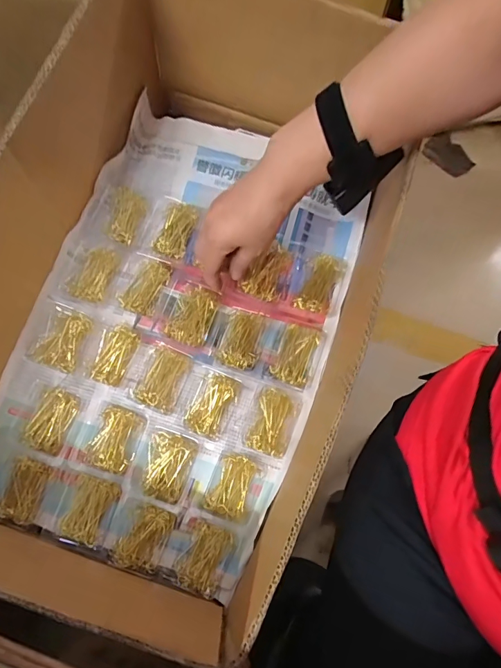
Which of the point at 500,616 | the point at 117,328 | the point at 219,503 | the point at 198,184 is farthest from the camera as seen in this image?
the point at 198,184

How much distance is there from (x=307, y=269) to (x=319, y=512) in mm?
627

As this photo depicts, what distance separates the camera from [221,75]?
60.0 centimetres

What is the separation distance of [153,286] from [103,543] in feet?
1.01

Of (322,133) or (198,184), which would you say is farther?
(198,184)

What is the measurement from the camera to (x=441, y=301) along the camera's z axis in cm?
127.2

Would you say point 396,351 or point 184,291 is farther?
point 396,351

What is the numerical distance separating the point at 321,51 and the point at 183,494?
0.51 meters

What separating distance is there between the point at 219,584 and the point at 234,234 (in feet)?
1.21

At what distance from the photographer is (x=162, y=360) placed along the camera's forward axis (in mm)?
475

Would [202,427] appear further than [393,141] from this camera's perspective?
Yes

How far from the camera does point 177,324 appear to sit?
0.50 meters

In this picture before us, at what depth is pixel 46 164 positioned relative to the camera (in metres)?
0.45

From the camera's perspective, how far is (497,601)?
291mm

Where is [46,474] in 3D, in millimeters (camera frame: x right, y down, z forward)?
(-234, 164, 438)

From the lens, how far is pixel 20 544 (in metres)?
0.36

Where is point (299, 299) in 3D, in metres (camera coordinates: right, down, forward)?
(0.057, -0.030, 0.512)

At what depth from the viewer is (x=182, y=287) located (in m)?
0.53

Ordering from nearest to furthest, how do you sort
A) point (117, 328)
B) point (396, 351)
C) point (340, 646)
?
point (117, 328), point (340, 646), point (396, 351)

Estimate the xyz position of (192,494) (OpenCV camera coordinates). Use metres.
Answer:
(-0.068, 0.189, 0.442)

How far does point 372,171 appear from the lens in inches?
15.95

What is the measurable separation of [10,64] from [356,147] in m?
1.54

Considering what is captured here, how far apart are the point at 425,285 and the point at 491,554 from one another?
3.423ft
